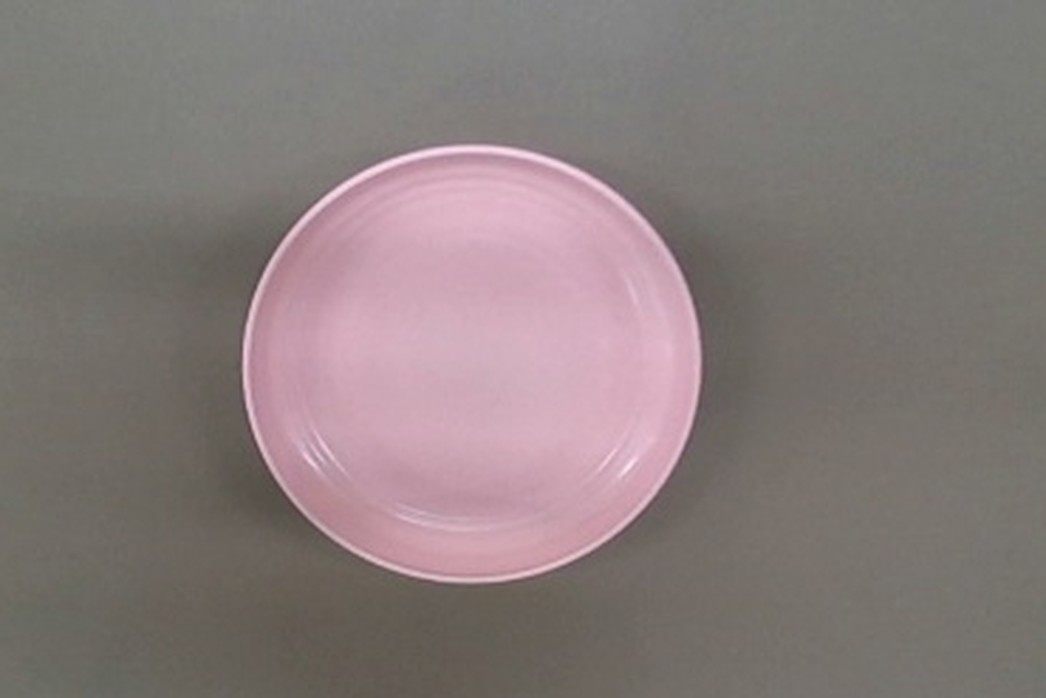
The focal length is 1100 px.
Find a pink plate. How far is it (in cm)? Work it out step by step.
Pixel: (473, 365)
Endpoints: (244, 365), (702, 365)
Span in pixels = 702 - 244 = 458 px
Real span ≈ 20.0 cm
Depth = focal length × real span / span in pixels = 1100 × 20.0 / 458 = 48.0 cm
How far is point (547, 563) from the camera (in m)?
0.509
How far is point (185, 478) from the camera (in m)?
0.518
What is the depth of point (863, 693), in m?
0.566
